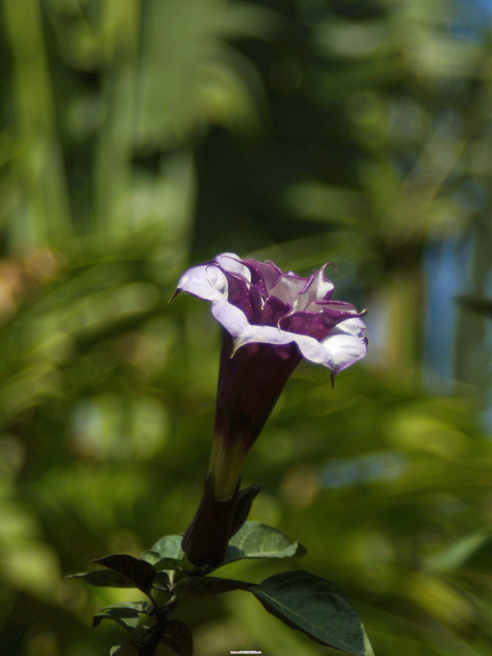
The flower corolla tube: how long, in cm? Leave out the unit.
15.9
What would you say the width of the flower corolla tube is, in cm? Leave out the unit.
9.7
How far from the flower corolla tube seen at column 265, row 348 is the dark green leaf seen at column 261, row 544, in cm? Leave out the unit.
11.9
